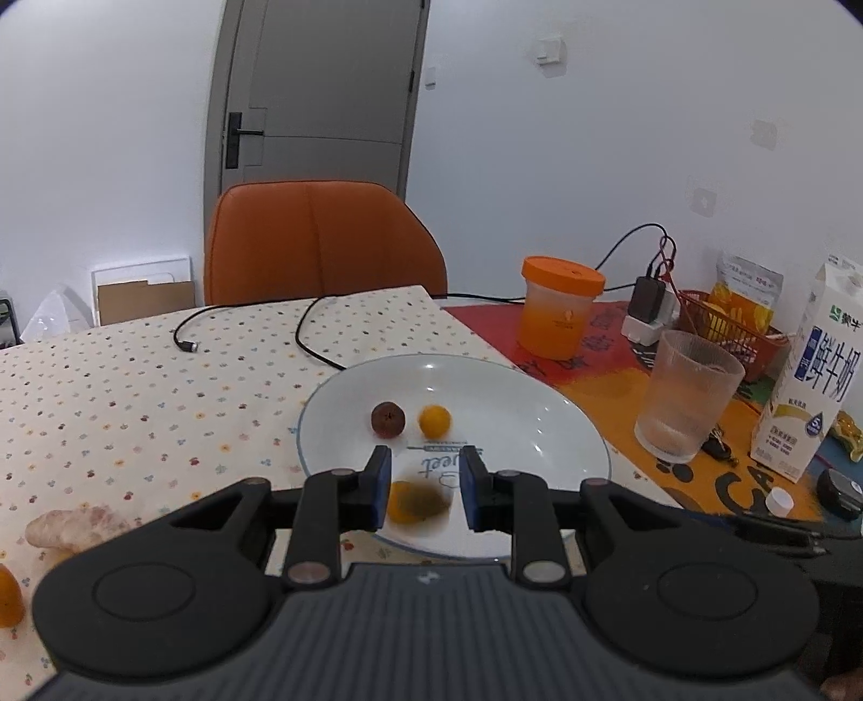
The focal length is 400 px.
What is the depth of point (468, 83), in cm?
119.1
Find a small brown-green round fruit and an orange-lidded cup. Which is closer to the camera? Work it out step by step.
Small brown-green round fruit: at (388, 417), depth ≈ 28.4 cm
Orange-lidded cup: at (561, 288), depth ≈ 41.9 cm
Compare the depths: 28.4 < 41.9
Answer: small brown-green round fruit
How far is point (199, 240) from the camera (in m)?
1.397
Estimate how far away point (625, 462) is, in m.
0.294
